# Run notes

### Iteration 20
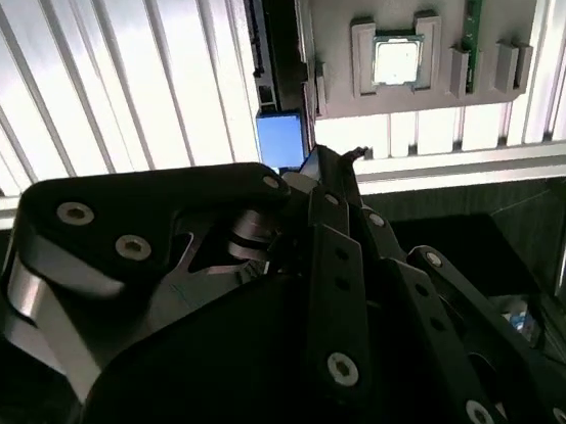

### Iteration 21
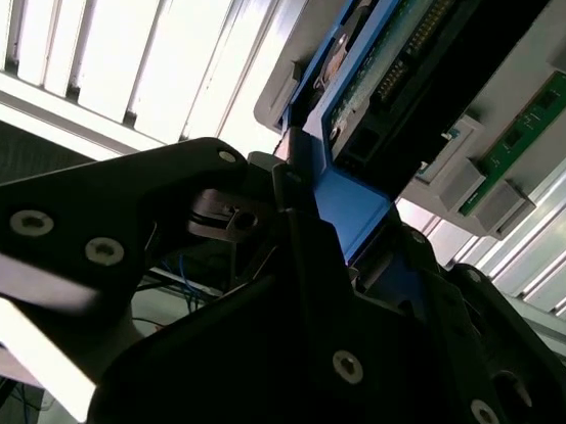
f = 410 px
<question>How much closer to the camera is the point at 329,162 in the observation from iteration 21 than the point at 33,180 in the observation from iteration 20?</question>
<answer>27.7 cm</answer>
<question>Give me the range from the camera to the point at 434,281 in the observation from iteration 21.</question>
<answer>9.8 cm</answer>
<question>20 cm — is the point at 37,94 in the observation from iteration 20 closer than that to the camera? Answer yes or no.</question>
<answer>no</answer>
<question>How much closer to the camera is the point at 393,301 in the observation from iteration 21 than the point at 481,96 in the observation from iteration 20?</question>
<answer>21.4 cm</answer>
